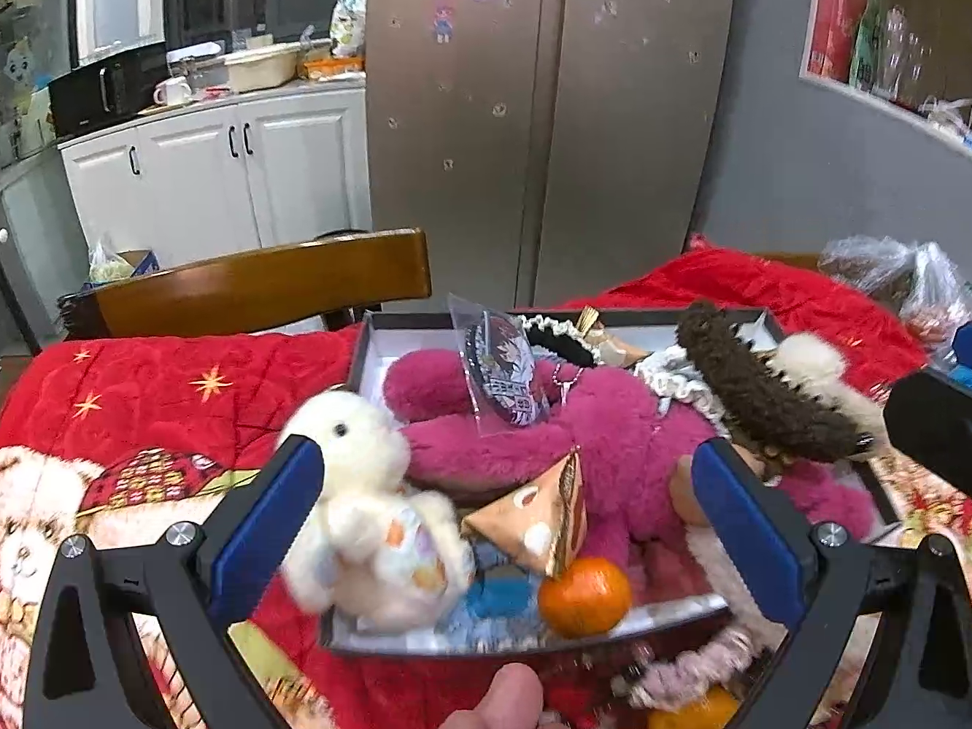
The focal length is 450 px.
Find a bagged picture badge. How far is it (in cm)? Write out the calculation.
Pixel: (505, 371)
Edges: (483, 307), (518, 426)
Apparent size = √((518 - 483)² + (426 - 307)²) = 124 px
True size ≈ 5.8 cm
Depth = focal length × true size / apparent size = 450 × 5.8 / 124 = 21.0 cm
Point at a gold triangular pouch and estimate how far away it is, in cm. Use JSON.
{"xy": [541, 513], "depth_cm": 16.5}
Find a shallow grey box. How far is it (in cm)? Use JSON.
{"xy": [368, 345], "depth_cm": 28.7}
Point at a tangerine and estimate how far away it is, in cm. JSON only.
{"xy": [583, 597], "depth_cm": 14.5}
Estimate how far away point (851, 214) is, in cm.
72.1
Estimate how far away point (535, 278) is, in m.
1.286
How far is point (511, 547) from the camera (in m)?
0.162
